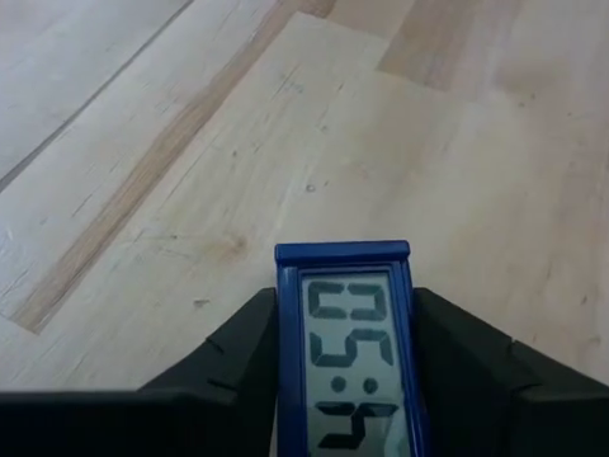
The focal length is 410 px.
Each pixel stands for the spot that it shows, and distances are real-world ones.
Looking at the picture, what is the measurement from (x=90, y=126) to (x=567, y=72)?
0.588ft

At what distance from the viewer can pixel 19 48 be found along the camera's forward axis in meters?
0.165

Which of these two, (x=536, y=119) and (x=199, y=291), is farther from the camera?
(x=536, y=119)

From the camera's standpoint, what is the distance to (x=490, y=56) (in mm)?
162

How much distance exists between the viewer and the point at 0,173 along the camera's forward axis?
13.5cm

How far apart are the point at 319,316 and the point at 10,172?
114mm

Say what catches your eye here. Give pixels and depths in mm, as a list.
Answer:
- blue clock (345,349): 93 mm

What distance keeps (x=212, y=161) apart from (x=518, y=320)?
104 millimetres

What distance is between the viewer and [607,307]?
11.1cm

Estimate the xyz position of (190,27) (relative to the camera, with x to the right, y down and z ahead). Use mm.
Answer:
(-47, -83, 171)

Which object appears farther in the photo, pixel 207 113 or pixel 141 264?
pixel 207 113

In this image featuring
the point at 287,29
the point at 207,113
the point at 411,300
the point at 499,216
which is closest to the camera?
the point at 411,300

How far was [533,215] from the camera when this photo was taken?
0.412 ft

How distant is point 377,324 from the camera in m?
0.095

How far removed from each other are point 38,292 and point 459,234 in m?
0.122

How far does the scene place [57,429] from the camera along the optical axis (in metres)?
0.035

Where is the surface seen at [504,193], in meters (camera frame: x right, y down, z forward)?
(0.064, -0.011, 0.130)

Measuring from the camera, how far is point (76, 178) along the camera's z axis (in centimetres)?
13.4
